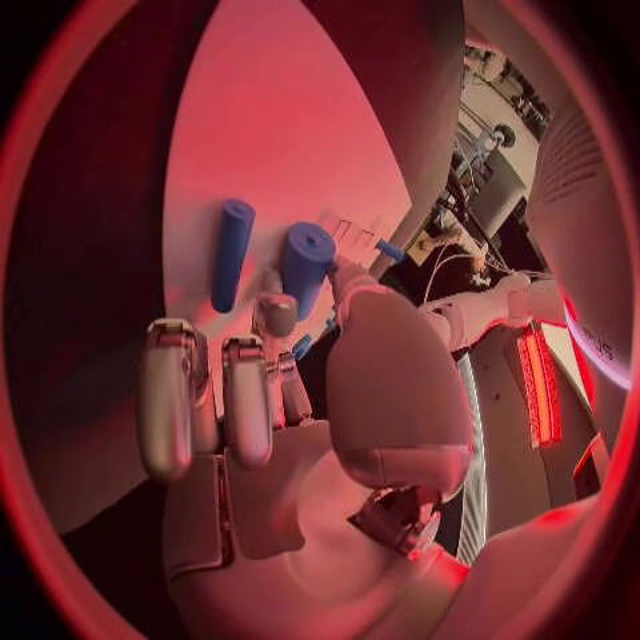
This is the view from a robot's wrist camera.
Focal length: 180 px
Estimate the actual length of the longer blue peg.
approx. 4.8 cm
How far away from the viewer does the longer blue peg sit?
approx. 7.0 cm
